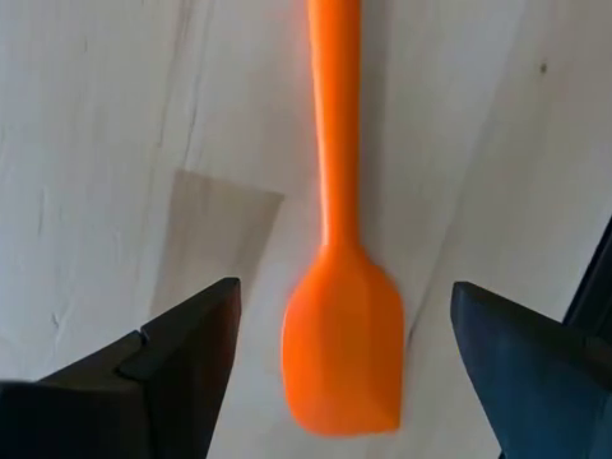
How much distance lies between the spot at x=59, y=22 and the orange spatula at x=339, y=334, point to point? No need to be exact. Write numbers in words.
eleven centimetres
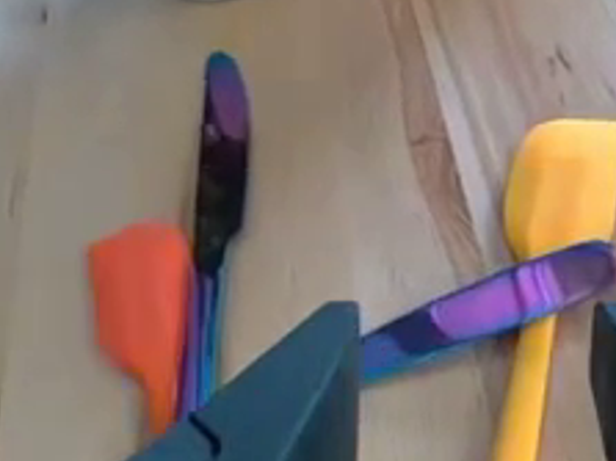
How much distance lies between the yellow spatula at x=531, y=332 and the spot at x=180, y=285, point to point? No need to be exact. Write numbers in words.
thirteen centimetres
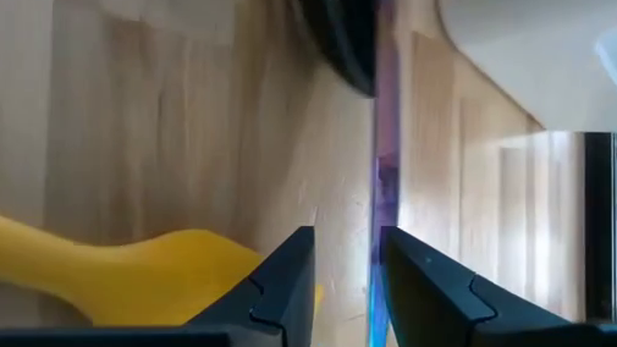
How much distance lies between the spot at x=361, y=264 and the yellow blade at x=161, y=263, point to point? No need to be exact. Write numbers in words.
eight centimetres
